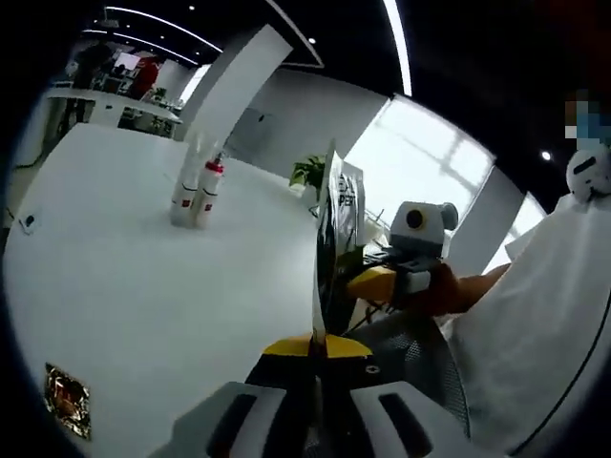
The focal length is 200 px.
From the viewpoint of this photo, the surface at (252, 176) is 110.1 cm away.
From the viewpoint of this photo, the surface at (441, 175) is 213.1 cm away.
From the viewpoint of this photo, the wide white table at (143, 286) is 18.7 cm away.
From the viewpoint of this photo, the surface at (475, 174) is 192.7 cm away.
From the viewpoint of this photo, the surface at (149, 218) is 28.8 cm away.
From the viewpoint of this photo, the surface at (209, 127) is 216.6 cm away.
